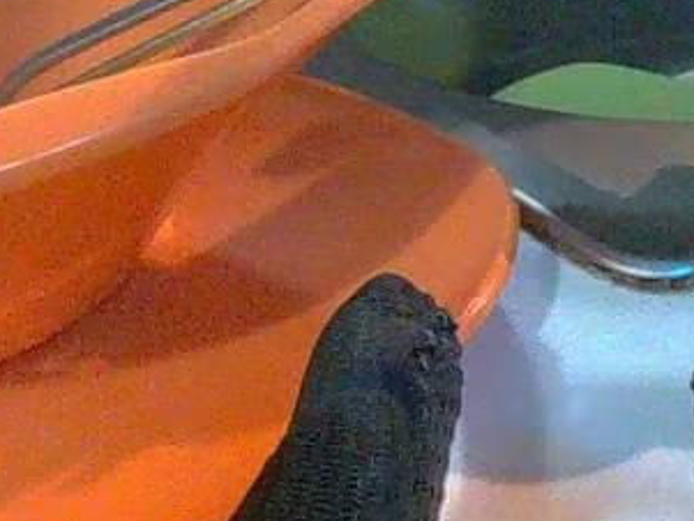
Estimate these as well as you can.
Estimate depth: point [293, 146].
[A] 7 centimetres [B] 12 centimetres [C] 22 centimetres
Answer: C
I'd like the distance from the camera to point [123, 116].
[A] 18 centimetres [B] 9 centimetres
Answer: B
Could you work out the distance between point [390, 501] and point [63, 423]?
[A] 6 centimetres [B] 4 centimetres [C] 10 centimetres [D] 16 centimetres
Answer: C
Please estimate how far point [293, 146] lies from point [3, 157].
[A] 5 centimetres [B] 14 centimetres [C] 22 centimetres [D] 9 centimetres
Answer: B
